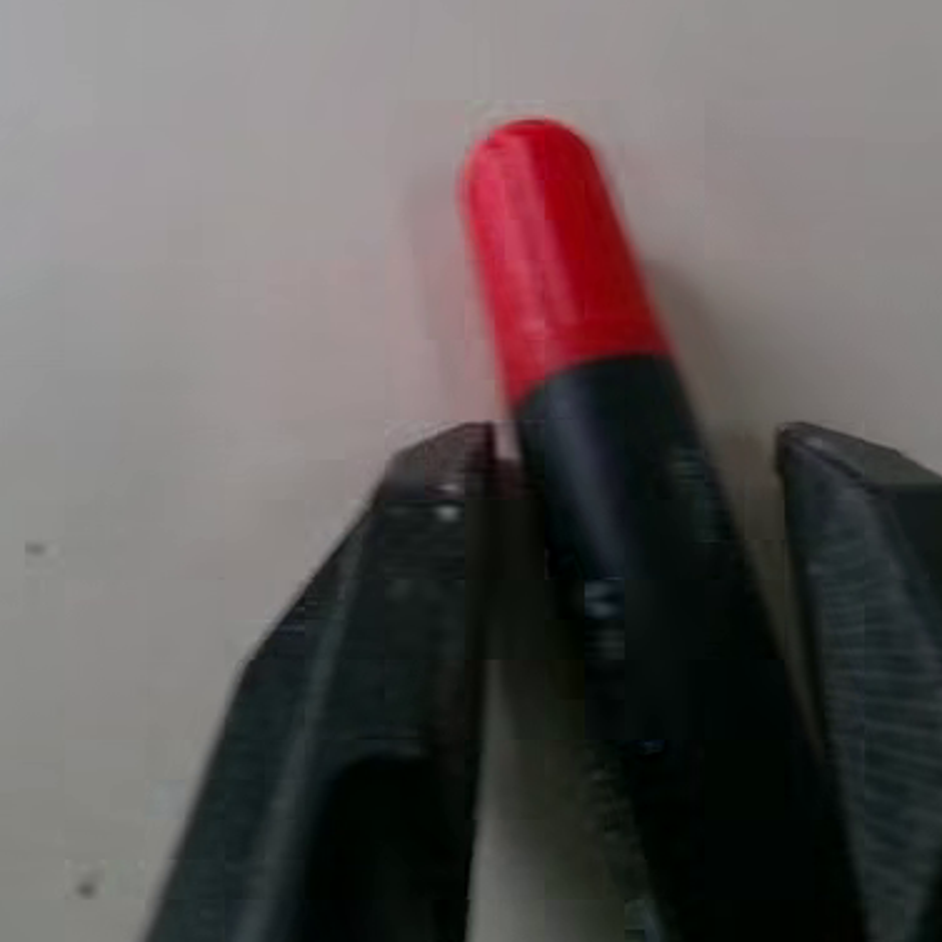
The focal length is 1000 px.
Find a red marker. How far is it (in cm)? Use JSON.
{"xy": [698, 723], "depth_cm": 8.0}
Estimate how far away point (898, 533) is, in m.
0.07
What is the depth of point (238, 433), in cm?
10.4
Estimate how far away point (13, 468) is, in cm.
10.3
